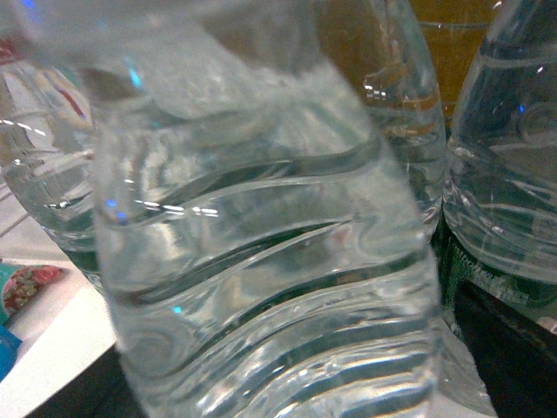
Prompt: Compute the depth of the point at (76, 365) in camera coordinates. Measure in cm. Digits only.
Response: 26.2

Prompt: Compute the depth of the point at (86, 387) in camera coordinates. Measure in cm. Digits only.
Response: 6.5

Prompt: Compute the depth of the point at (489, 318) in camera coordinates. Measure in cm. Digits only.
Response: 8.4

